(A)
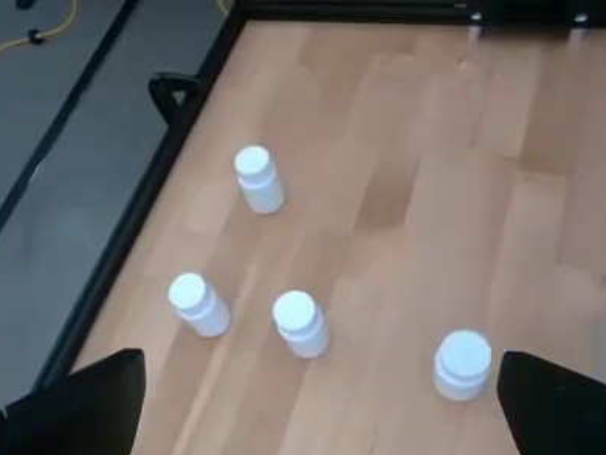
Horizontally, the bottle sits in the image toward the left.
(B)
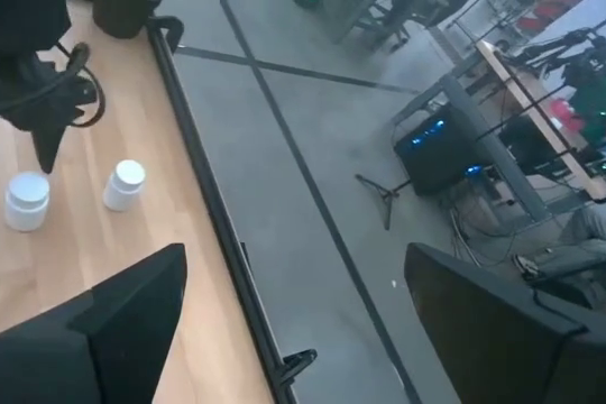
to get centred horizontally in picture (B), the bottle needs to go right.
